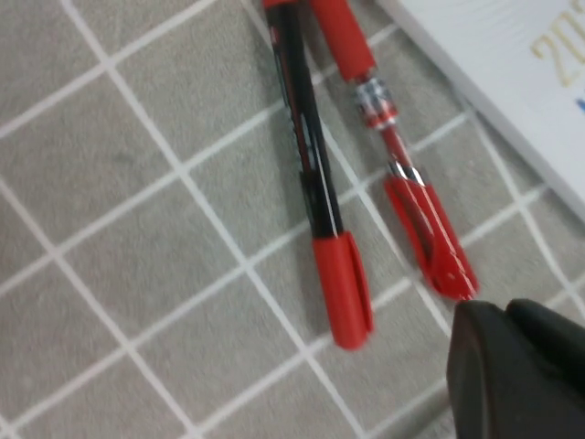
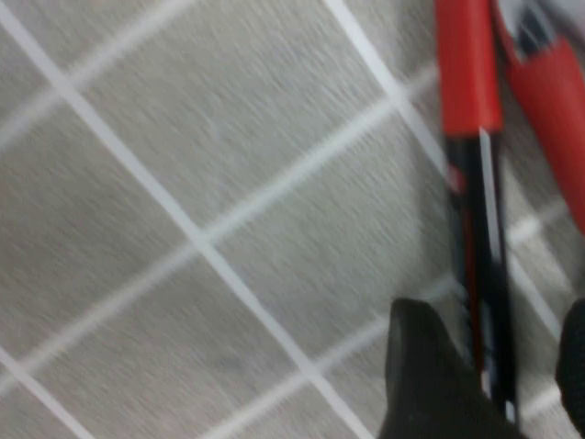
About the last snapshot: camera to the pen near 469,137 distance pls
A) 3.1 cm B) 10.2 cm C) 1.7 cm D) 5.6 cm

B) 10.2 cm

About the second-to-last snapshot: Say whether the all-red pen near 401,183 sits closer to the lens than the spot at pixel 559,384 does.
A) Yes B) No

B) No

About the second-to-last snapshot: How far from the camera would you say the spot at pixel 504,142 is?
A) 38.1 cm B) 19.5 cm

B) 19.5 cm

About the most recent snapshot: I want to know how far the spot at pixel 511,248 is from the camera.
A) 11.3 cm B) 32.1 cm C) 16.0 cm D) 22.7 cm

A) 11.3 cm

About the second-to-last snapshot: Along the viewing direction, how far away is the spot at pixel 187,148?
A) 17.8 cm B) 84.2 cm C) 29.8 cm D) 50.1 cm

A) 17.8 cm

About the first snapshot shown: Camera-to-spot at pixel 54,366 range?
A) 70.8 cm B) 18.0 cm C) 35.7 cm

B) 18.0 cm

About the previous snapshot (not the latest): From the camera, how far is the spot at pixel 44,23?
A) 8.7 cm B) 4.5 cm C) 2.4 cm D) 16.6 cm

D) 16.6 cm

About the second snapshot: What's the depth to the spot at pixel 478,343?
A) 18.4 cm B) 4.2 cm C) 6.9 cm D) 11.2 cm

D) 11.2 cm

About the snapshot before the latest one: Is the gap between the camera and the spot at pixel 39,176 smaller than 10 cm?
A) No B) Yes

A) No

